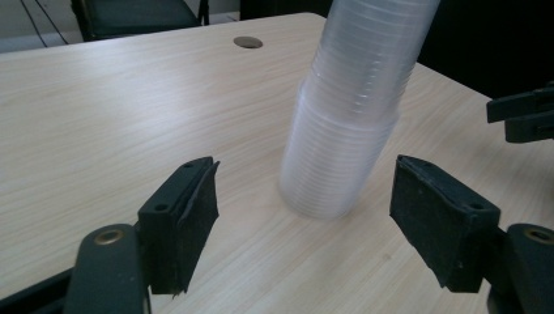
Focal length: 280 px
**camera to pixel (197,208) distance pls**
82 millimeters

**How much farther from the viewer is pixel (51,270) than pixel (416,216)?**
90 millimeters

**How far is pixel (220,230) to pixel (242,285)?**
45 millimeters

**Pixel (220,230) closer than pixel (472,148)? Answer yes or no.**
yes

